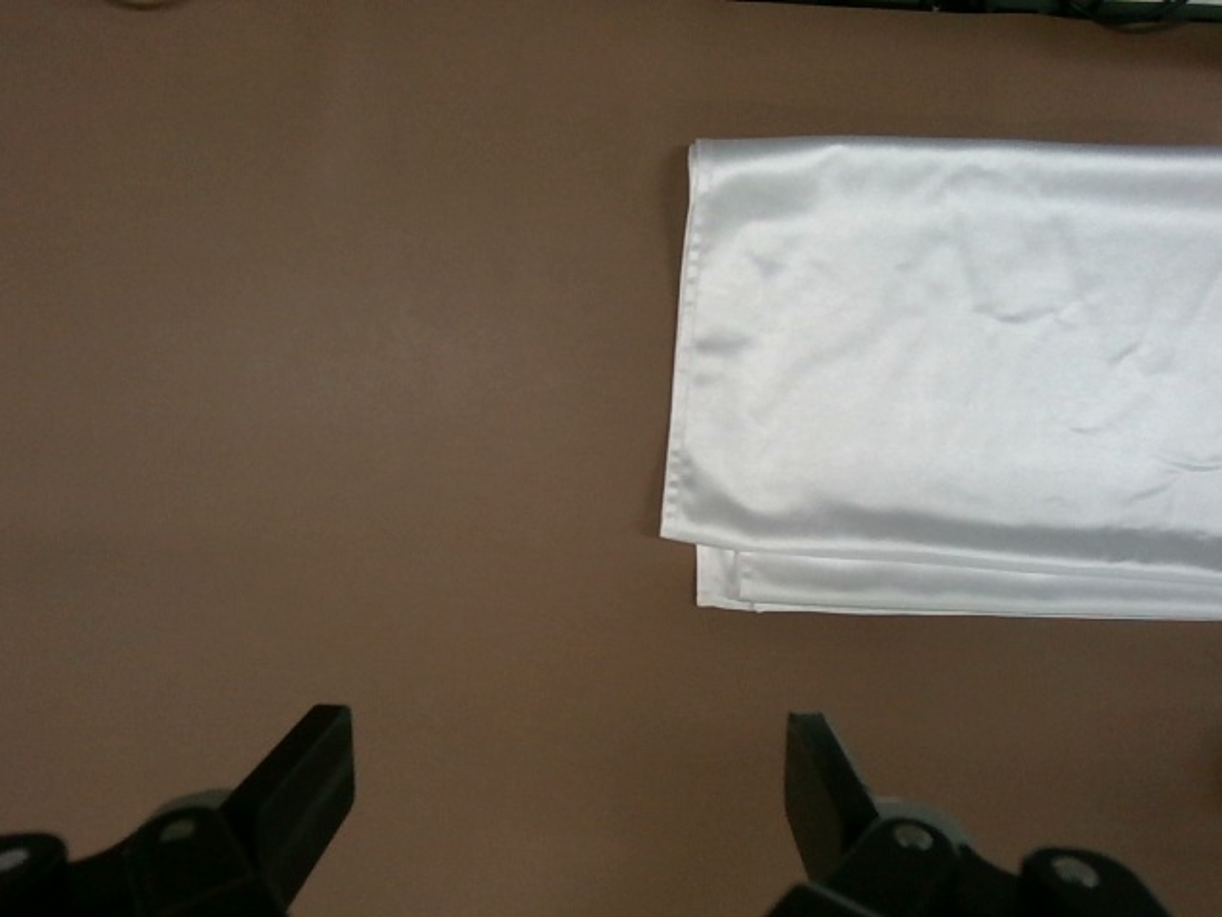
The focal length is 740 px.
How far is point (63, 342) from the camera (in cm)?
59.3
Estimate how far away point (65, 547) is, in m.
0.603
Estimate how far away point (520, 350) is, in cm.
58.1
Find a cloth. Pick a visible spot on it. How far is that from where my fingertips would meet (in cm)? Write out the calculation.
Where the fingertips would meet: pixel (570, 746), depth ≈ 16.4 cm
Cloth: pixel (955, 365), depth ≈ 56.8 cm
Ahead = object depth − fingertip depth = 56.8 − 16.4 = 40.4 cm
Right of the fingertips ≈ 27.1 cm
Down from the fingertips ≈ -14.0 cm
Straight-line distance = √(ahead² + right² + down²) = √(40.4² + 27.1² + (-14.0)²) = 50.6 cm
